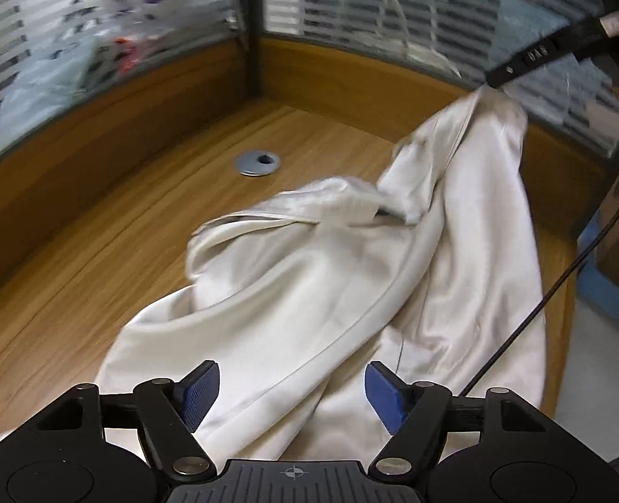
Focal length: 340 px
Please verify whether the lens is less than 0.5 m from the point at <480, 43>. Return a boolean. True
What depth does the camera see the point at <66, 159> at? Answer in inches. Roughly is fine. ~12 in
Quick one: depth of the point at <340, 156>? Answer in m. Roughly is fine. ~0.39 m
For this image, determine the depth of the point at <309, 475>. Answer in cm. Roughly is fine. ~5 cm
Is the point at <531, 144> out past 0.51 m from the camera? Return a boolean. False
